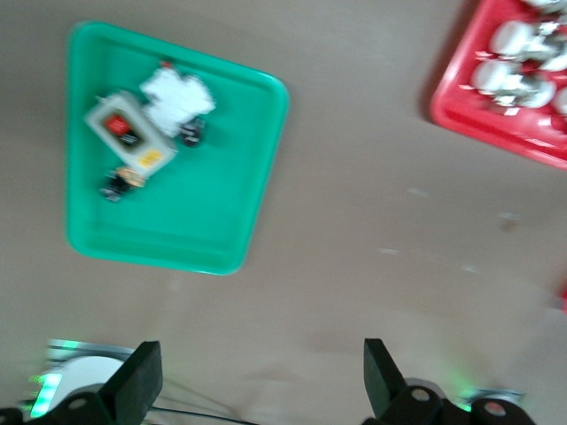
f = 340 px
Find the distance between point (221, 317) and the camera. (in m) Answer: 0.675 m
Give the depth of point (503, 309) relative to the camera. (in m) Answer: 0.793 m
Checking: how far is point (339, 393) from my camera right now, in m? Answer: 0.862 m
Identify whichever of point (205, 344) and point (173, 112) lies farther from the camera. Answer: point (205, 344)
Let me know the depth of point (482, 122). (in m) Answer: 0.546 m
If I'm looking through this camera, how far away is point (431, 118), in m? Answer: 0.534 m
